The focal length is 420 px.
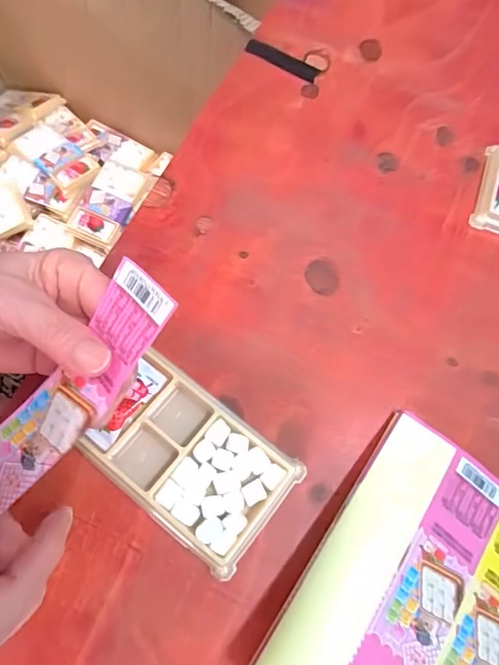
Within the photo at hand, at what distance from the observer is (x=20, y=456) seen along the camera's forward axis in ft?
0.602

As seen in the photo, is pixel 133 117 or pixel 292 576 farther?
pixel 133 117

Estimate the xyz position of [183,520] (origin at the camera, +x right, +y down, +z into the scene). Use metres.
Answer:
(-0.039, 0.110, 0.231)

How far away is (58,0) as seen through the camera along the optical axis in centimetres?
62.1

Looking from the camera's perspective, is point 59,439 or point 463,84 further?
point 463,84

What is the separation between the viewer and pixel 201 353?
281 millimetres

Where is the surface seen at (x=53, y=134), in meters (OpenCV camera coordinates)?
(-0.318, -0.308, 0.693)

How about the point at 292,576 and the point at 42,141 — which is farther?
the point at 42,141

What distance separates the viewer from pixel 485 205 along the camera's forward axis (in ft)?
1.130

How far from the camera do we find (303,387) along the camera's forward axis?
11.14 inches

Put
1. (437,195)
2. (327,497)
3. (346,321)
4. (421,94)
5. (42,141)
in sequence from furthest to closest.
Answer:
(42,141) → (421,94) → (437,195) → (346,321) → (327,497)

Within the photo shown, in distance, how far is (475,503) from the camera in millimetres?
250

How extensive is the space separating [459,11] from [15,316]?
0.497 meters

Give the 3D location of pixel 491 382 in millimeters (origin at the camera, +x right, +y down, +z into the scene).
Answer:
(162, 38, 295)

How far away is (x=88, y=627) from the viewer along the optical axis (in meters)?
0.212

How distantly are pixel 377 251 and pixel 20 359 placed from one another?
0.827 feet

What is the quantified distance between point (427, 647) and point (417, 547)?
48 mm

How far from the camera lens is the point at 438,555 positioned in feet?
0.756

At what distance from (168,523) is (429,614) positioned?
0.147 metres

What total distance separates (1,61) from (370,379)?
827mm

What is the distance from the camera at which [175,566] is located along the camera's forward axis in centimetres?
22.9

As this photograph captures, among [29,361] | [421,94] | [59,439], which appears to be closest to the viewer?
[59,439]

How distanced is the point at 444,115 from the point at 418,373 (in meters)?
0.234
